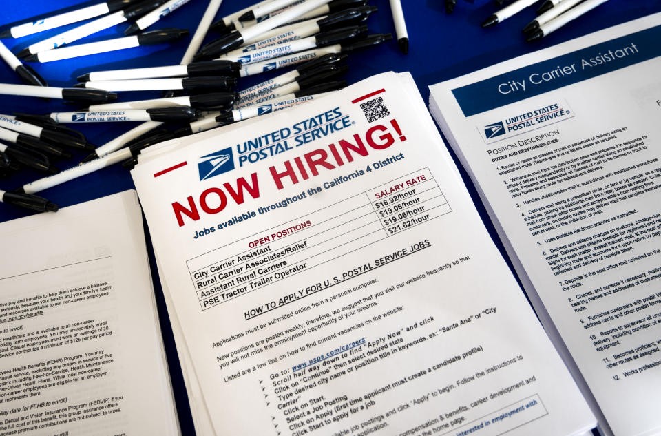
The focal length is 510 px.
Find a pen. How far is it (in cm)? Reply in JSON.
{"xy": [109, 45], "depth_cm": 40.8}
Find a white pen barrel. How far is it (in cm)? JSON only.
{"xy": [76, 171], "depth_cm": 37.6}
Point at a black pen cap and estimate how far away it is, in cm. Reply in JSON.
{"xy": [345, 17], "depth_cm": 39.4}
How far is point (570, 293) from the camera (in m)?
0.320
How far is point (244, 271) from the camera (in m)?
0.330
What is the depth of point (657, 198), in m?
0.336
